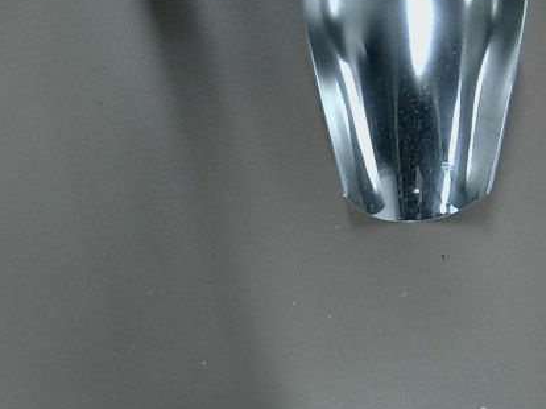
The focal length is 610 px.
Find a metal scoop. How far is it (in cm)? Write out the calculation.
Pixel: (416, 17)
Edges: (317, 79), (513, 79)
Span in the image = 513 - 317 = 196 px
True span ≈ 9.1 cm
Distance from the camera = focal length × true span / span in the image = 610 × 9.1 / 196 = 28.3 cm
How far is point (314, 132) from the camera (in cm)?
30.2
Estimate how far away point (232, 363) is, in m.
0.31
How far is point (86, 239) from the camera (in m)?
0.30
